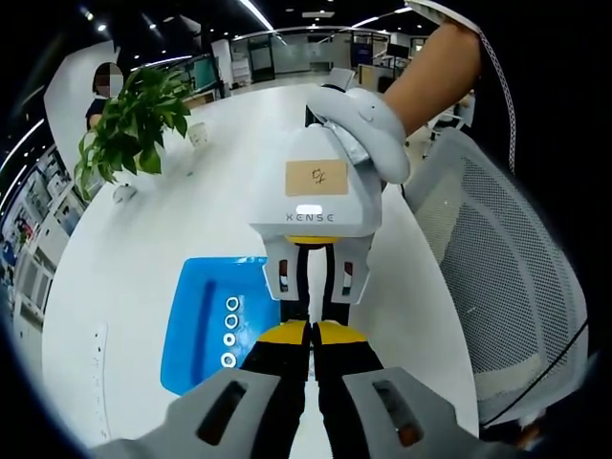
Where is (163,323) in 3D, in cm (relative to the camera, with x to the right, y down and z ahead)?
(-21.2, 13.5, 21.4)

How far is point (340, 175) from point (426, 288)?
0.752ft

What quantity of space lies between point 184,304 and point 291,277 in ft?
0.501

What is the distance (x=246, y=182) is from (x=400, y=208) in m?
0.310

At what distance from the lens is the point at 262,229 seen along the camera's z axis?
3.57 inches

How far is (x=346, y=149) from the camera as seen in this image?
8.6 cm

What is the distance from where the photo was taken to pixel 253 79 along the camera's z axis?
4.832 metres

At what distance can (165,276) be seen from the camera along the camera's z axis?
26.6 cm

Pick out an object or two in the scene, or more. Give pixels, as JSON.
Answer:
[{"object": "chair", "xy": [497, 288]}]

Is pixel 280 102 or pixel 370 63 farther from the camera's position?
pixel 370 63

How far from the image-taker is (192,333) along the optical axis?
198 millimetres

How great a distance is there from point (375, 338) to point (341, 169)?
200 millimetres

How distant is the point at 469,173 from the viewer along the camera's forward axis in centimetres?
23.3

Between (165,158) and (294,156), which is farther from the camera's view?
(165,158)

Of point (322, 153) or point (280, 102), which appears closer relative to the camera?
point (322, 153)

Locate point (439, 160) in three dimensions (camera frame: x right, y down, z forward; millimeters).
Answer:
(218, -120, 274)

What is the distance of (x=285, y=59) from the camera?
441.2cm

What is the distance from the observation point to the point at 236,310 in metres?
0.230
